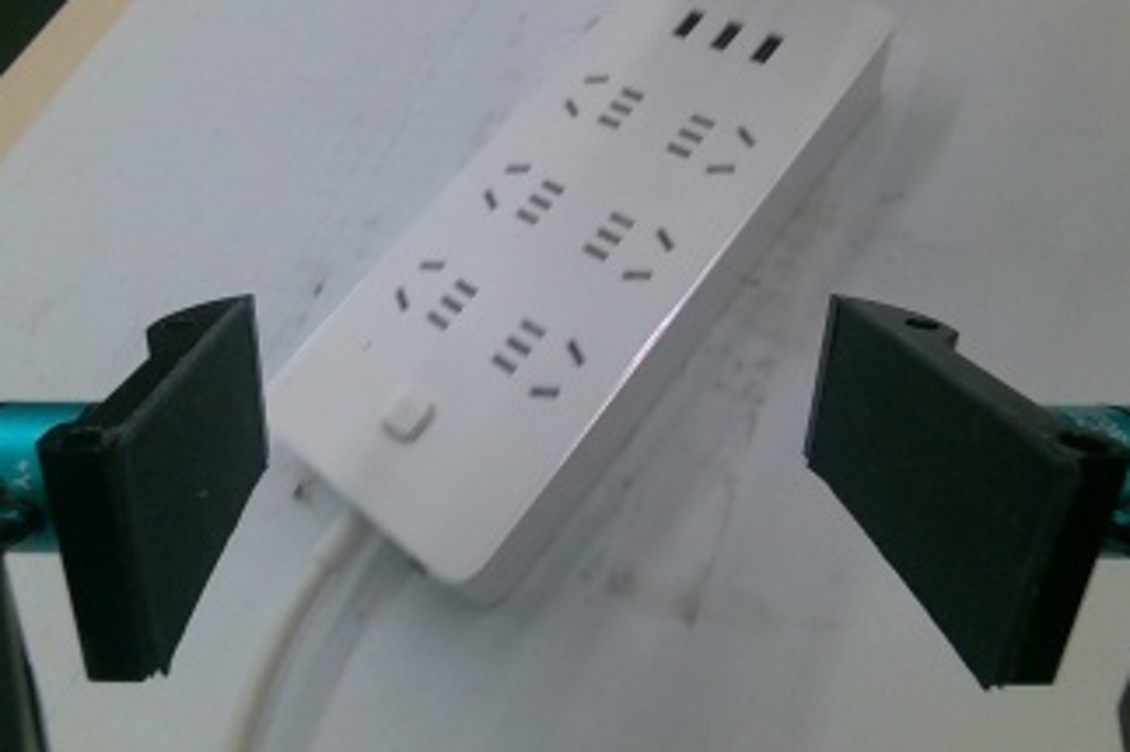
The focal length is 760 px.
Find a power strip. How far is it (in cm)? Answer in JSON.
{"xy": [460, 396], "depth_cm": 20.5}
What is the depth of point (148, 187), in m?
0.331
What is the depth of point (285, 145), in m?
0.321
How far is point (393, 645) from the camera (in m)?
0.206
